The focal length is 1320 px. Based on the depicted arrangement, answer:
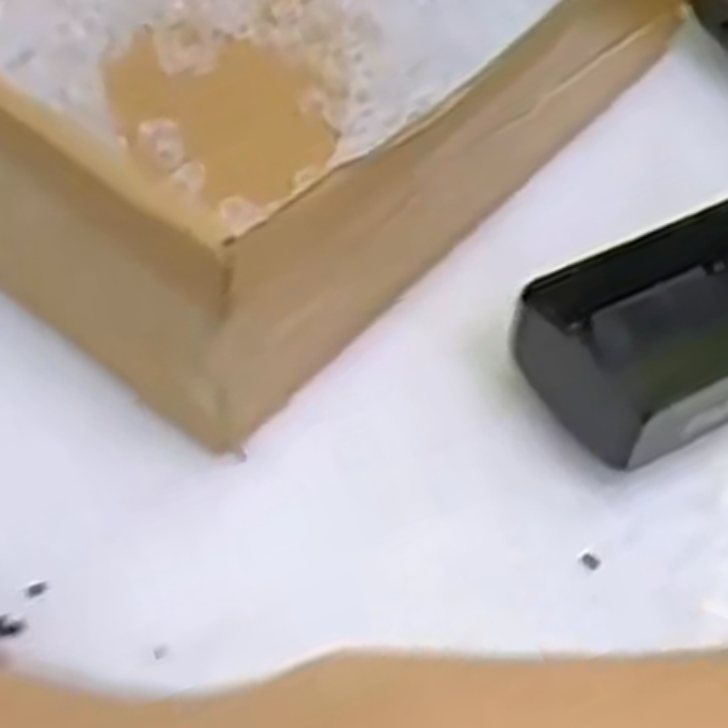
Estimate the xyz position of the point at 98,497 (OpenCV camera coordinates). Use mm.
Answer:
(-61, 30, 302)

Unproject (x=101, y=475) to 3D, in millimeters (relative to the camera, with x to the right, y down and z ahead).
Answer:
(-61, 26, 306)

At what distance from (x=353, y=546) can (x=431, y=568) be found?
0.69 inches

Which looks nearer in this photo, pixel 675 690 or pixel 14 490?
pixel 675 690

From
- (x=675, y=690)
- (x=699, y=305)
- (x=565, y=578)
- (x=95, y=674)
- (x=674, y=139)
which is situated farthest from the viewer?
(x=674, y=139)

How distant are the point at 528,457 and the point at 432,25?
0.14m

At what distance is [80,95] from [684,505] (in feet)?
0.64

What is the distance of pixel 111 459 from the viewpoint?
0.31m

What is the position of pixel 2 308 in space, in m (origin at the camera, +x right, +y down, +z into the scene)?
(-0.091, -0.014, 0.329)

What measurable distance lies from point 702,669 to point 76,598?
0.17 metres

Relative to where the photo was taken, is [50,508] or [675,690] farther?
[50,508]

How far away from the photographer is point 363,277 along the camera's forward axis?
31.6 centimetres

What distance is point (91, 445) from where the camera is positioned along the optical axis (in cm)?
31.0

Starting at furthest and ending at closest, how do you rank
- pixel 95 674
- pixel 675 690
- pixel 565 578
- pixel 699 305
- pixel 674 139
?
pixel 674 139, pixel 699 305, pixel 565 578, pixel 95 674, pixel 675 690

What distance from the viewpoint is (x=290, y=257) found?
0.28 meters

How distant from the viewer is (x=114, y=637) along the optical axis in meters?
0.28

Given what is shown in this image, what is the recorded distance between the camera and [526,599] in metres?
0.30

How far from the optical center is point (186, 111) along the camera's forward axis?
1.219ft

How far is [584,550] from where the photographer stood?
0.993ft

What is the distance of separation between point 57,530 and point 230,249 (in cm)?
8.3

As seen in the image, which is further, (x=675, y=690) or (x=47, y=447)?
(x=47, y=447)

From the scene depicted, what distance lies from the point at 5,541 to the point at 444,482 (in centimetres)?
9.9

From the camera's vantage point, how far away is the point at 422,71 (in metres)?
0.38
